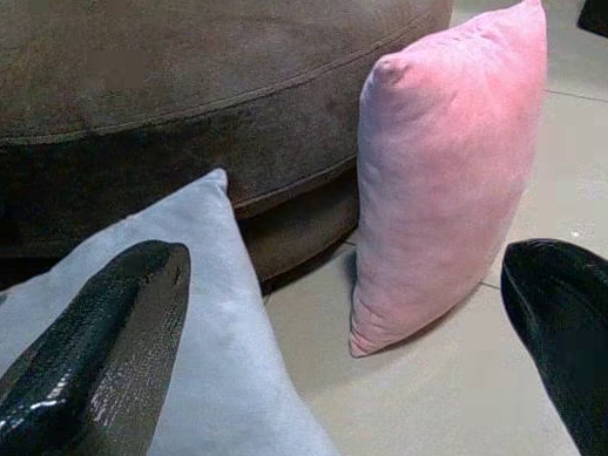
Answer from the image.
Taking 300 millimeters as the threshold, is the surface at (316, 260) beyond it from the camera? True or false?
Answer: true
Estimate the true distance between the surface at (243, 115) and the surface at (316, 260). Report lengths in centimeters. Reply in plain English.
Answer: Going straight from the surface at (243, 115) to the surface at (316, 260) covers 34.9 centimeters.
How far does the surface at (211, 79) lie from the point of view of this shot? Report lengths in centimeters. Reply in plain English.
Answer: From where the picture was taken, the surface at (211, 79) is about 39.3 centimeters away.
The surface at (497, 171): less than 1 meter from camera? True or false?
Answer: true
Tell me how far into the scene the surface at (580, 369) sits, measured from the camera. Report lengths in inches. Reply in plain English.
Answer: From the lens, the surface at (580, 369) is about 3.1 inches away.
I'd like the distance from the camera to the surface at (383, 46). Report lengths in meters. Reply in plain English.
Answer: The surface at (383, 46) sits 0.467 meters from the camera.
